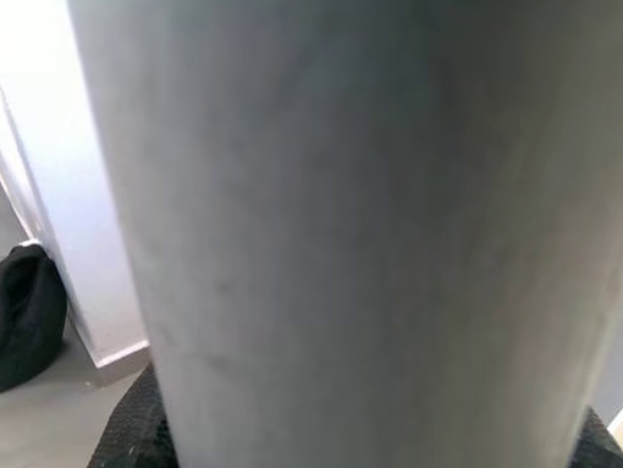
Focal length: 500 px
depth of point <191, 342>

Around 6.4 cm.

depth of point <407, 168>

Around 5.4 cm.

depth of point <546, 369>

Around 6.2 cm.

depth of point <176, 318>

Around 6.4 cm.

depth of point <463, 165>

Around 5.4 cm.

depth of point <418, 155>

Around 5.3 cm.

